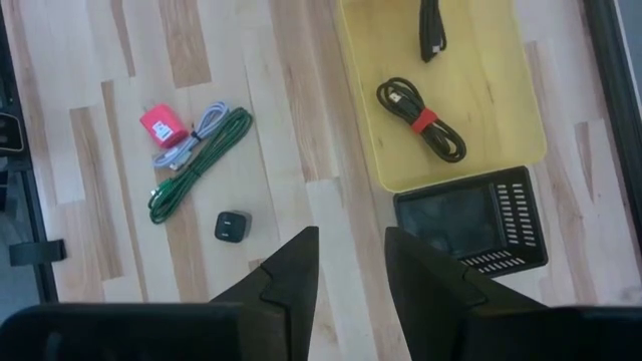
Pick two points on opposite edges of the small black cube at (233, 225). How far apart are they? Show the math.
Physical size ≈ 3.5 cm
Opposite edges: (233, 211), (233, 243)
Size in the image = 243 - 211 = 32 px
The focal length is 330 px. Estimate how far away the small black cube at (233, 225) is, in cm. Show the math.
Distance = focal length * physical size / size in the image = 330 * 3.5 / 32 = 36.1 cm
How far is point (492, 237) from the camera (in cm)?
40.6
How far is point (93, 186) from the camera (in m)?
0.392
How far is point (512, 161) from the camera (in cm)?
40.7
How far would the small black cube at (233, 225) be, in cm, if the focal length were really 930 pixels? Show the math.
Distance = focal length * physical size / size in the image = 930 * 3.5 / 32 = 101.7 cm
